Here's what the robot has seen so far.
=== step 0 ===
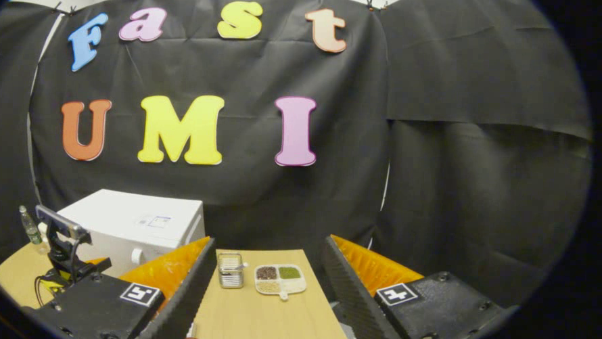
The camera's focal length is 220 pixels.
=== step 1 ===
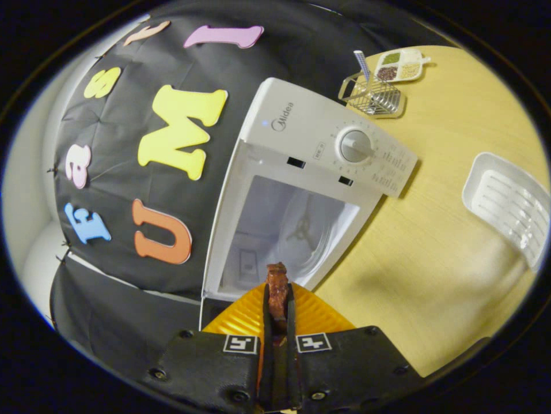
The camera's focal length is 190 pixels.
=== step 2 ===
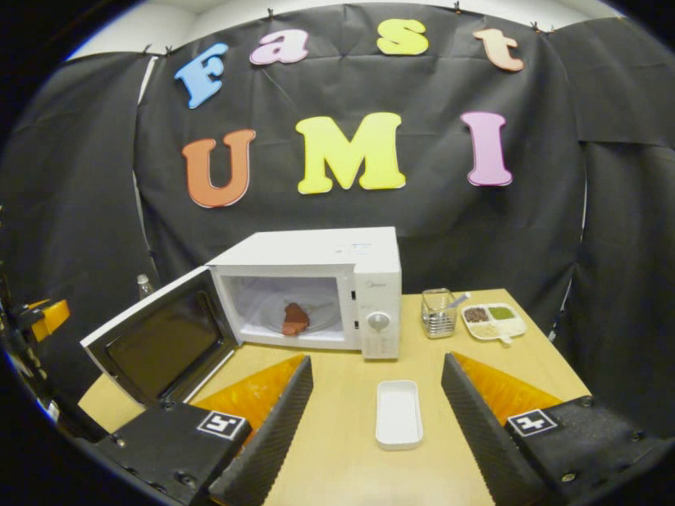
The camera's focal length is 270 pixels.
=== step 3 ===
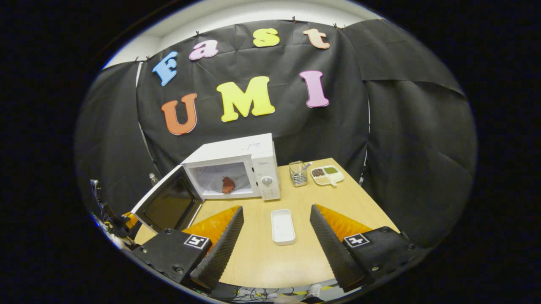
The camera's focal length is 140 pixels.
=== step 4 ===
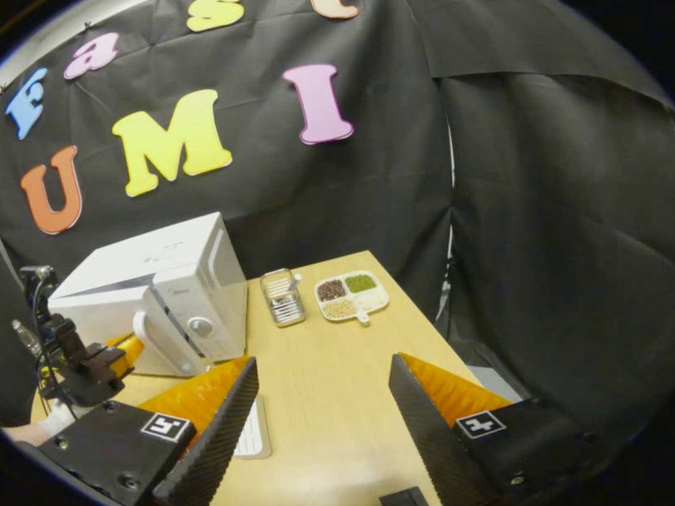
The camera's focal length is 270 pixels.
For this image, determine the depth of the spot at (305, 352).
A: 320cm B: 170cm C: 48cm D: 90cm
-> C
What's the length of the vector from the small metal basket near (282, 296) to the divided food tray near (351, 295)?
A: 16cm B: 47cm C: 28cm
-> A
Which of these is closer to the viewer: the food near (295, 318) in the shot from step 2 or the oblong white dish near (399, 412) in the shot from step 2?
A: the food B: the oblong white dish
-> B
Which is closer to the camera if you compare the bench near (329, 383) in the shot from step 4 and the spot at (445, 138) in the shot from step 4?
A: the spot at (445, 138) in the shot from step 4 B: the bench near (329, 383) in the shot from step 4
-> B
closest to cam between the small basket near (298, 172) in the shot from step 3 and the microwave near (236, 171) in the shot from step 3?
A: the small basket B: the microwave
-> A
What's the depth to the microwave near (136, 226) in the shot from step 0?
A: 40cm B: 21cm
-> A
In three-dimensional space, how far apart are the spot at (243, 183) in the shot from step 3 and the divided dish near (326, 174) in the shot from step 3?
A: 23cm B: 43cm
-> B
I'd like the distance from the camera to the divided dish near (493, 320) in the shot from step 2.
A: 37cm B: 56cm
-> B
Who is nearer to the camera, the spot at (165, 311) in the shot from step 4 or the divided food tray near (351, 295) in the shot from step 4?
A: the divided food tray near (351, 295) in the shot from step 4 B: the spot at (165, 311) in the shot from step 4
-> B
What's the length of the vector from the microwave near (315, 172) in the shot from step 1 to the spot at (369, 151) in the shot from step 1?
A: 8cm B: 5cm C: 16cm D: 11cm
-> A
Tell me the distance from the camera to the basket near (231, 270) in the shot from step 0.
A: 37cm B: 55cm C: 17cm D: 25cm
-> B
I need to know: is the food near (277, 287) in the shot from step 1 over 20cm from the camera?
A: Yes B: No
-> B
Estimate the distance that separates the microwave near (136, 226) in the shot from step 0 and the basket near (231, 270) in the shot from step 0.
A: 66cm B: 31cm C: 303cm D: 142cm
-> B
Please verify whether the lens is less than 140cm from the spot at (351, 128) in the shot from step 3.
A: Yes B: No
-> A
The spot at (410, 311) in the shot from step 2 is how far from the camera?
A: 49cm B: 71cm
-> B
